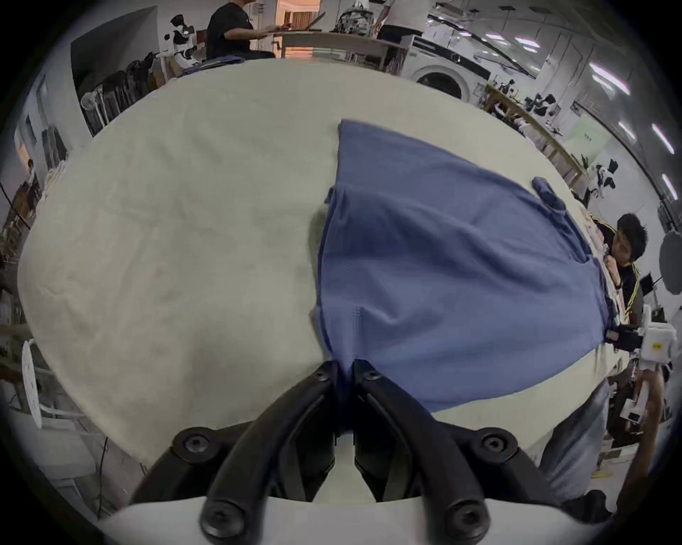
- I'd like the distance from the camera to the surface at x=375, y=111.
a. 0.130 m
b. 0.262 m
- b. 0.262 m
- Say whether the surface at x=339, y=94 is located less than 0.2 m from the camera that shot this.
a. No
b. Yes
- a. No
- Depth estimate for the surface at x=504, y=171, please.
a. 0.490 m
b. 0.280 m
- b. 0.280 m
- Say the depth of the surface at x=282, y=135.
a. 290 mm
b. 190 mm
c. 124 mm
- b. 190 mm
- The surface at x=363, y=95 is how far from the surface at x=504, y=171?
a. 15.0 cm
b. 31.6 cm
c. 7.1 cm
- b. 31.6 cm
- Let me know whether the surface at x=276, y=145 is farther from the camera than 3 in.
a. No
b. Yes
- b. Yes
